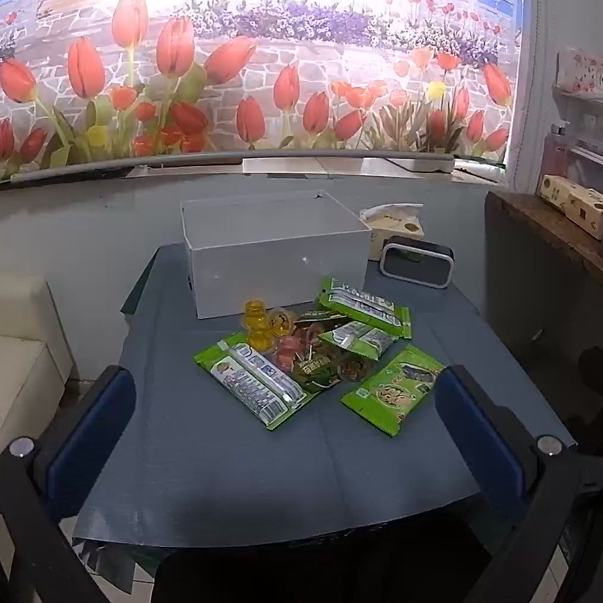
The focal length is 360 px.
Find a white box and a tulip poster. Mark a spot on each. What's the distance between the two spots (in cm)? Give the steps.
White box: pixel (270, 247), depth ≈ 51.6 cm
Tulip poster: pixel (155, 7), depth ≈ 55.0 cm
Difference in the image plane ≈ 53.4 cm
Depth difference = 55.0 - 51.6 = 3.4 cm
Total distance = √(difference in the image plane² + depth difference²) = √(53.4² + 3.4²) = 53.5 cm
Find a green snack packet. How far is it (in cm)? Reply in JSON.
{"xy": [273, 396], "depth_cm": 39.6}
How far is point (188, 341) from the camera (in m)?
0.49
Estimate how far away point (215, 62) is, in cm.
64.0
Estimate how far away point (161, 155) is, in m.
0.71
